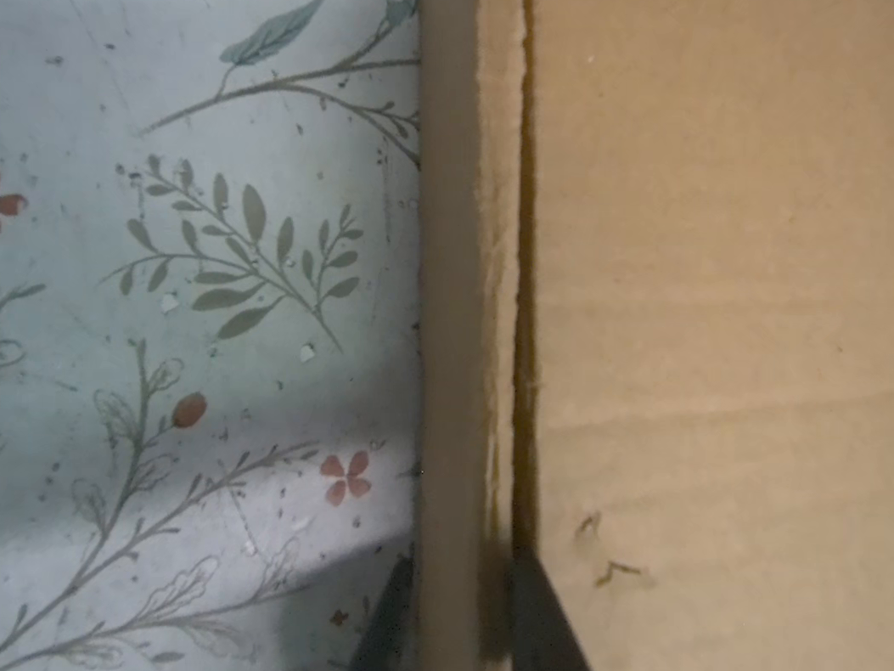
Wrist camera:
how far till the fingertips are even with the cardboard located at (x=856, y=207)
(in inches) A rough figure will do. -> 2 in ahead.
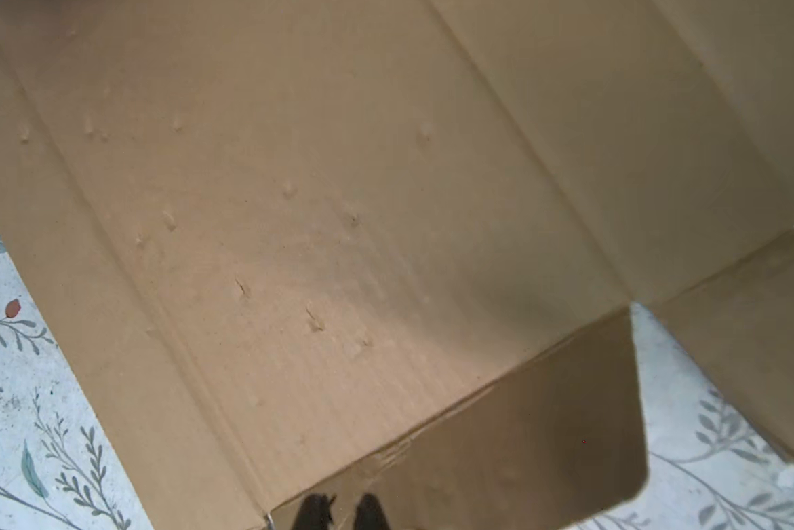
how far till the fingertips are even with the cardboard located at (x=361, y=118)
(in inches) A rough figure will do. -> 4 in ahead.
